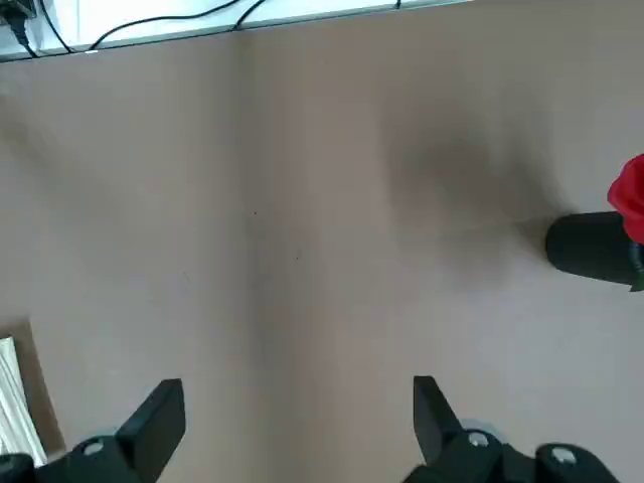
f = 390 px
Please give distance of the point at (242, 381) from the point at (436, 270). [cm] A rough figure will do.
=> Approx. 38 centimetres.
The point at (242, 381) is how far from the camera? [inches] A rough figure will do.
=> Approx. 26 inches.
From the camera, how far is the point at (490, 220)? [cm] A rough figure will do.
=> Approx. 64 centimetres.
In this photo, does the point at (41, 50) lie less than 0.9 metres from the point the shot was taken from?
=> Yes.
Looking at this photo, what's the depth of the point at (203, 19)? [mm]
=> Approx. 644 millimetres.
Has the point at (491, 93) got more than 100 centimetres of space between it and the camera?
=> No.
